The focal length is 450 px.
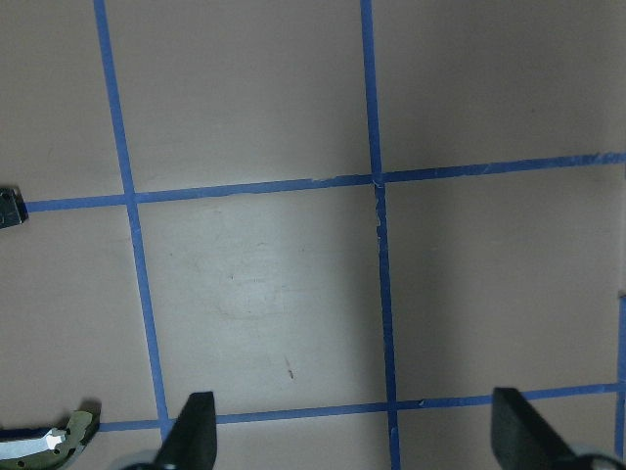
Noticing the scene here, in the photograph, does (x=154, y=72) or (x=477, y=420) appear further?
(x=477, y=420)

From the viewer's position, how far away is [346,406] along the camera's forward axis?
0.48 metres

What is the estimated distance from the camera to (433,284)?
0.46m

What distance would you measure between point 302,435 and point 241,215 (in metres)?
0.24

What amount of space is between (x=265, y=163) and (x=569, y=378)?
38.4cm

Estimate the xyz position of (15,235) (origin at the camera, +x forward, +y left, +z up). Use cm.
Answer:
(44.5, 29.5, 0.1)

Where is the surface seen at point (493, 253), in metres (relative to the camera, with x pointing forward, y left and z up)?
(0.449, -0.176, -0.016)

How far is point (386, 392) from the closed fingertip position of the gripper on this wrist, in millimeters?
337

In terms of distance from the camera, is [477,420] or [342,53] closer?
[342,53]

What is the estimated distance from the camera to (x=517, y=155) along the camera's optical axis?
0.43m

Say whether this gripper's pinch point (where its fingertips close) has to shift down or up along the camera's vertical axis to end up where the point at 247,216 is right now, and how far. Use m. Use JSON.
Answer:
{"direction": "up", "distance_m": 0.077}

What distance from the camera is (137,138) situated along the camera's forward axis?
1.406 ft

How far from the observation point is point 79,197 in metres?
0.44

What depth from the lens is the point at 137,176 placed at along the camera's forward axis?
435 millimetres

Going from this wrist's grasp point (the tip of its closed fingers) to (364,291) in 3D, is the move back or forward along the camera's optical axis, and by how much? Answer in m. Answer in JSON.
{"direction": "forward", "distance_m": 0.296}

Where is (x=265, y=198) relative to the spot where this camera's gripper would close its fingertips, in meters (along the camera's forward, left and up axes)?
(0.279, 0.061, 0.095)

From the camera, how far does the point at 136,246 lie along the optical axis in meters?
0.45

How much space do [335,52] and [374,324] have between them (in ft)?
0.87

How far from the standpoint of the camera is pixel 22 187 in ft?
1.43

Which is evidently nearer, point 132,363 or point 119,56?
point 119,56

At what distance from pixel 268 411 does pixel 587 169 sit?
1.313 ft

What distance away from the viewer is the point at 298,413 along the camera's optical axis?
47.9cm

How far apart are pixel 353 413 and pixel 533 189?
0.29 metres

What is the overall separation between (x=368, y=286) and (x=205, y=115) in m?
0.23

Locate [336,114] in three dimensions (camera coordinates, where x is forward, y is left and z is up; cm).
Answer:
(42.5, -2.0, 11.5)
